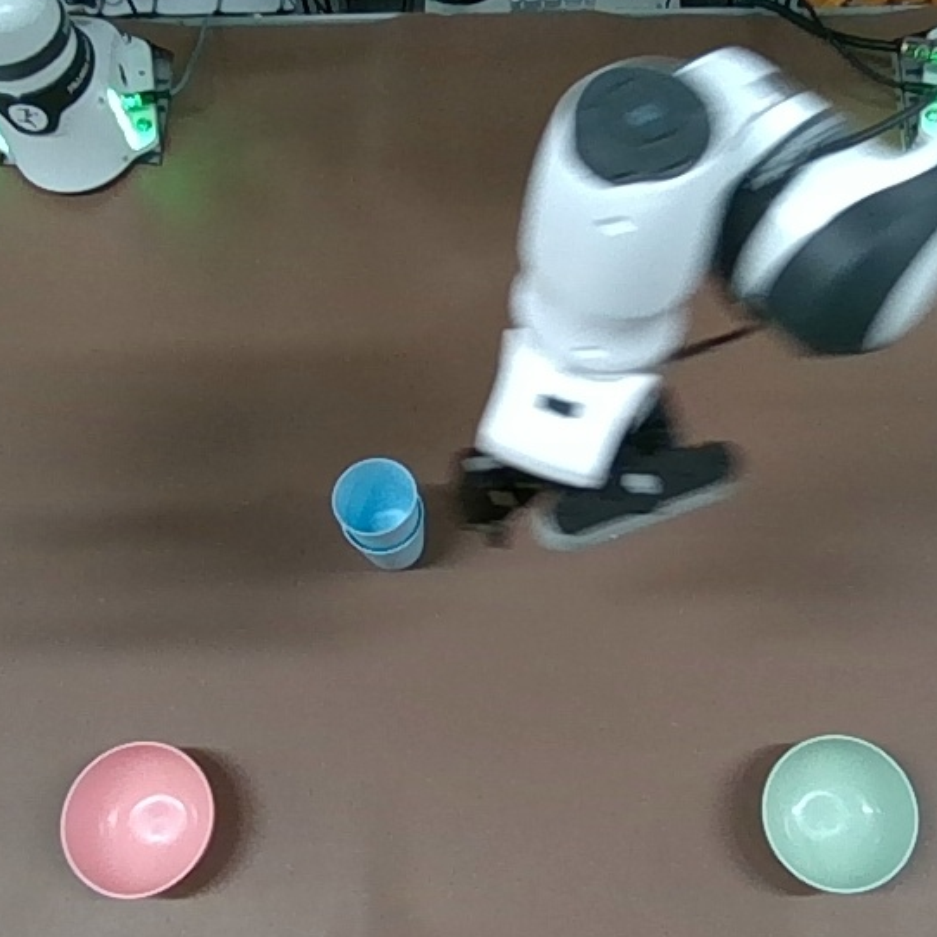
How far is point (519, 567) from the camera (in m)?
1.115
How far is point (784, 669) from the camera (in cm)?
106.8
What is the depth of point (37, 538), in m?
1.139
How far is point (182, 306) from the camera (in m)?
1.227
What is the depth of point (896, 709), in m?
1.059
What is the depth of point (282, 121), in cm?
129.4
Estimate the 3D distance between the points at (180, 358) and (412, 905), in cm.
61.2
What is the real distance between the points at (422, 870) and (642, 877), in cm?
19.6
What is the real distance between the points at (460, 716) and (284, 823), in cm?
18.7
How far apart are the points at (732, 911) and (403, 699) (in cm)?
35.3
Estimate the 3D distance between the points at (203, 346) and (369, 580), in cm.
32.5
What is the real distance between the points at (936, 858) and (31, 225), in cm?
114.5
